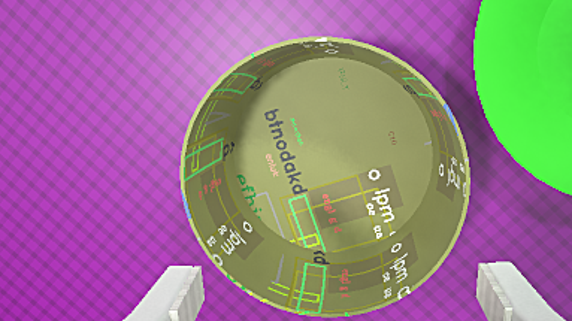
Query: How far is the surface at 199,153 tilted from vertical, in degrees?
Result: Around 4°.
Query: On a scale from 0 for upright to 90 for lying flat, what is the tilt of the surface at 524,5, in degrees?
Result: Around 63°.
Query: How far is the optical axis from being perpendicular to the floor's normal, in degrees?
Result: Around 73°.
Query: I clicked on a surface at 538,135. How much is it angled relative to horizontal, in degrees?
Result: Around 27°.
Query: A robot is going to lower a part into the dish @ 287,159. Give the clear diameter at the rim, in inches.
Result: Around 4.6 inches.
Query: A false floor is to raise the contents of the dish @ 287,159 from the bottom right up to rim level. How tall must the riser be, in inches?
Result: Around 1.9 inches.
